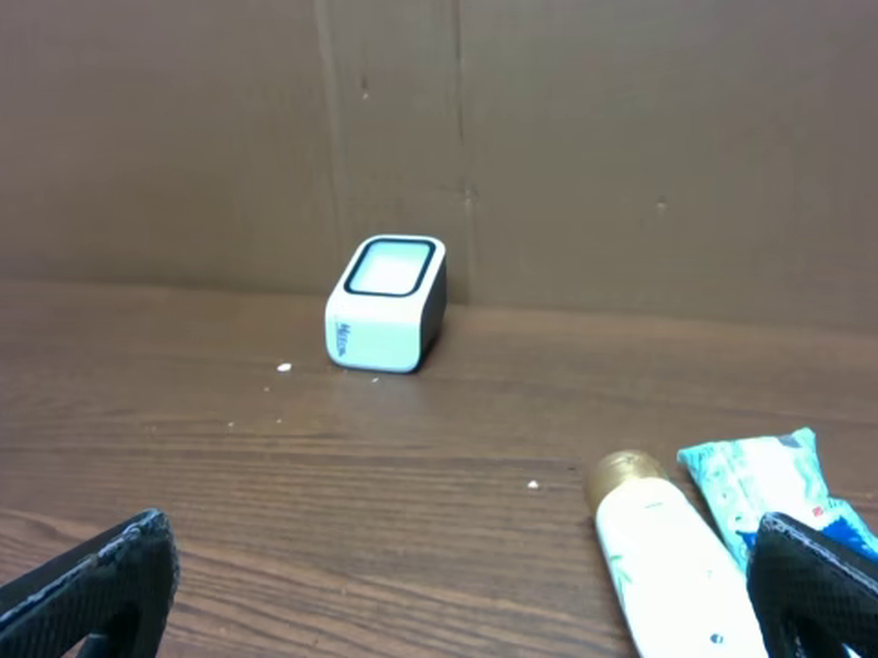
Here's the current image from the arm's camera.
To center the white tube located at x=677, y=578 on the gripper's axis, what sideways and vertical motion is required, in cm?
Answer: Go 9.5cm right and 13.7cm down.
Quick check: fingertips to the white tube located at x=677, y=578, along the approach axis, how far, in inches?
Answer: 4.7in along the approach axis.
